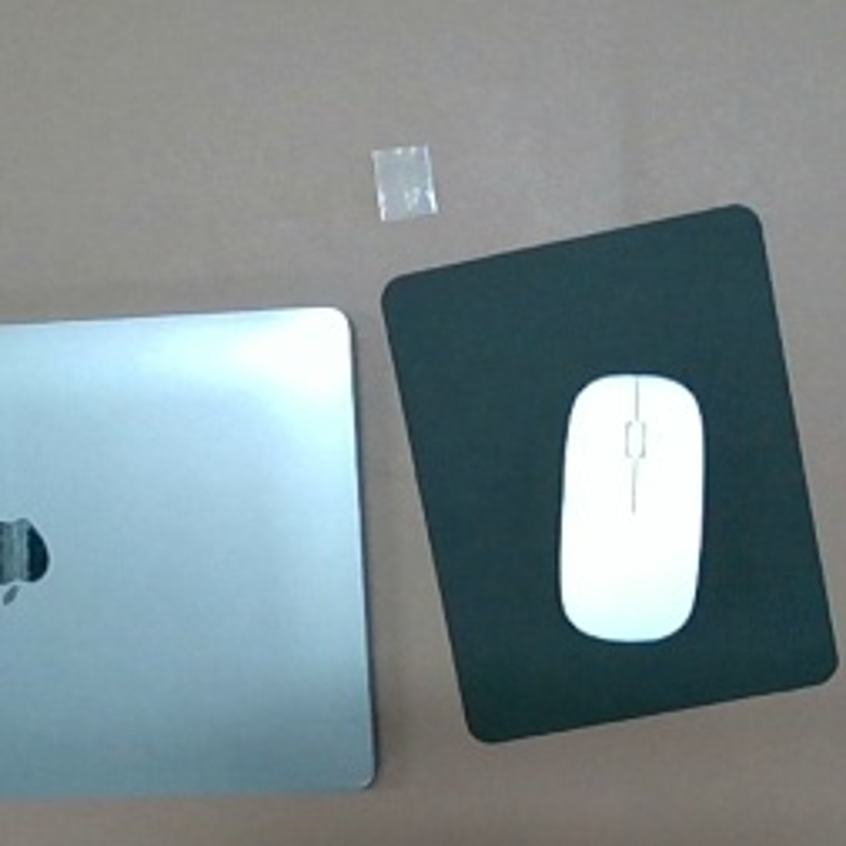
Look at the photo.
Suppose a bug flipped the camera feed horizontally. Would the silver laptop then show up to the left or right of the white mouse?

right

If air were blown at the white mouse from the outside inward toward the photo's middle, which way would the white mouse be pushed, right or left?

left

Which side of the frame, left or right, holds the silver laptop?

left

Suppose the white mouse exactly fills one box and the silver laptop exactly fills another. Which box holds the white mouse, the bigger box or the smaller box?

the smaller box

